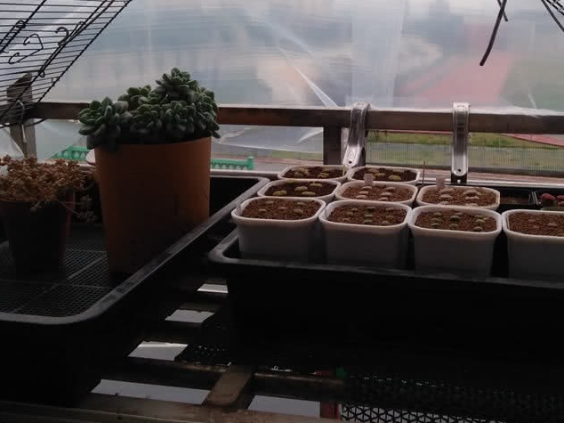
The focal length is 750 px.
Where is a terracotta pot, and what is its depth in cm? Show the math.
Position in the image: (150, 198)
Opposite edges: (108, 261), (203, 137)
Size in pixels = √((203 − 108)² + (261 − 137)²) = 156 px
Actual size ≈ 16.3 cm
Distance from the camera = focal length × actual size / size in pixels = 750 × 16.3 / 156 = 78.4 cm
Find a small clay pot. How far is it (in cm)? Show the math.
Position in the image: (36, 233)
Opposite edges: (27, 202), (48, 272)
Size in pixels = √((48 − 27)² + (272 − 202)²) = 73 px
Actual size ≈ 7.6 cm
Distance from the camera = focal length × actual size / size in pixels = 750 × 7.6 / 73 = 78.1 cm
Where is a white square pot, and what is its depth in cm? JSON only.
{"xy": [550, 252], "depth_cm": 65.3}
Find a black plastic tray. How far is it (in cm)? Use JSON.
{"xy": [527, 311], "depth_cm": 63.6}
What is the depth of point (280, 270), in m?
0.670
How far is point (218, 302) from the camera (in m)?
0.752
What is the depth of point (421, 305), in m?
0.653
